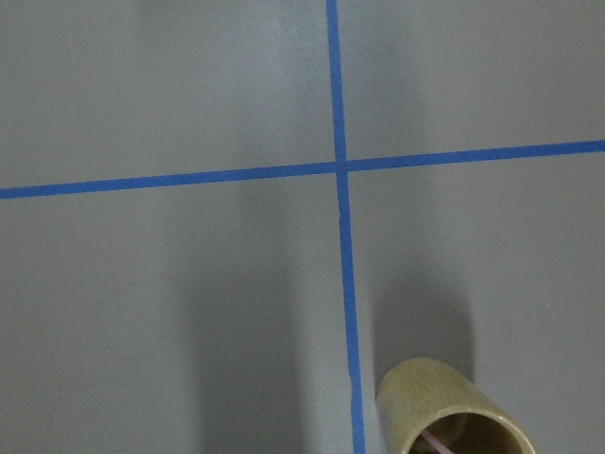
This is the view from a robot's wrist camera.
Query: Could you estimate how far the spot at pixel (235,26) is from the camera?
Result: 41.5 centimetres.
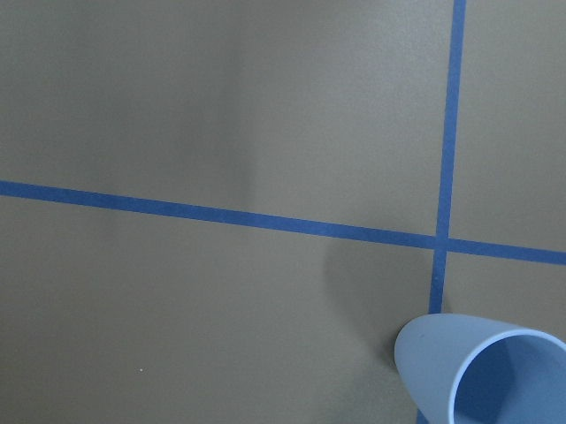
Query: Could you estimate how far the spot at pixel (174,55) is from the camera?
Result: 29.9 centimetres.
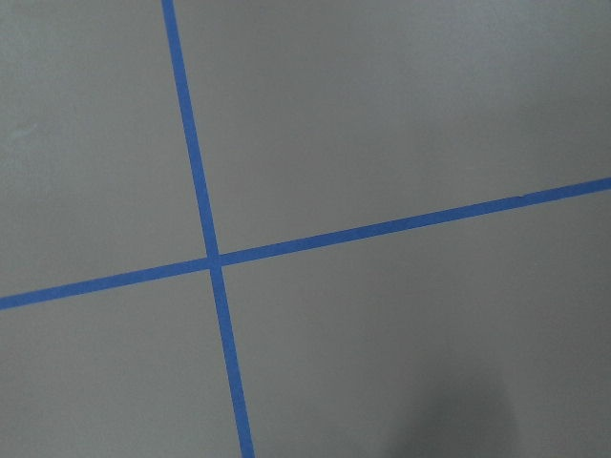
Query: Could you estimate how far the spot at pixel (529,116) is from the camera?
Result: 38.9 centimetres.
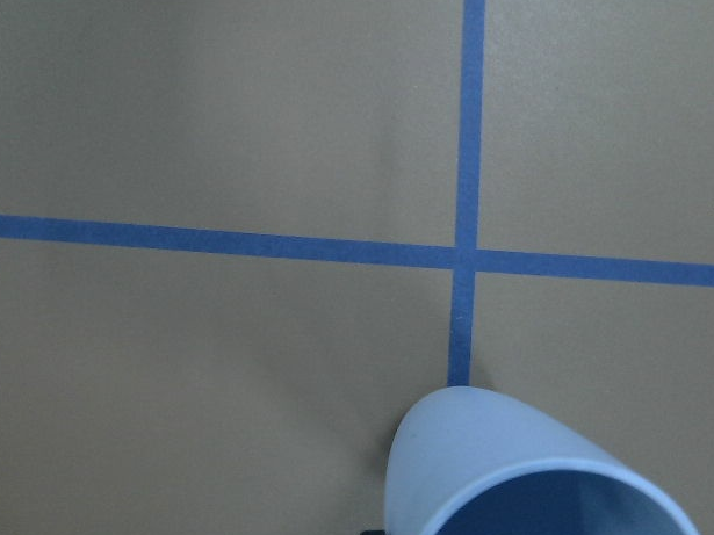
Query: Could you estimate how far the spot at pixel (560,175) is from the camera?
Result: 24.4 centimetres.
